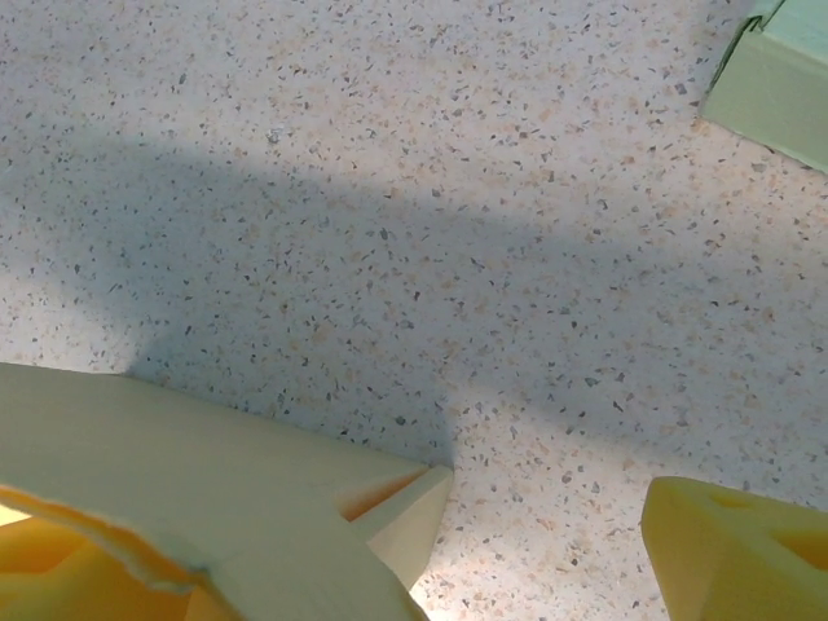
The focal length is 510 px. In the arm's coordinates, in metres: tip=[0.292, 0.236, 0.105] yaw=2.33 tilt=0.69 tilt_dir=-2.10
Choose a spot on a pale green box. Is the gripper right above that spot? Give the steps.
Pale green box: pixel (769, 91)
Where the gripper would land: (482, 462)
Gap right in the picture ≈ 0.097 m
Gap up in the picture ≈ 0.114 m
Picture right, in the arm's axes = (cos(yaw), sin(yaw)) = (cos(2.33), sin(2.33)) = (-0.688, 0.725)
Picture up, in the arm's axes = (-sin(yaw), cos(yaw)) = (-0.725, -0.688)
Move = gap right · picture right + gap up · picture up = 0.097 · (-0.688, 0.725) + 0.114 · (-0.725, -0.688) = (-0.149, -0.008) m
New position = tip + move = (0.292, 0.236) + (-0.149, -0.008) = (0.143, 0.228) m
Length of the move = √((-0.149)² + (-0.008)²) = 0.149 m
Lined up (within 0.02 m)? 0.149 ≥ 0.02, so no
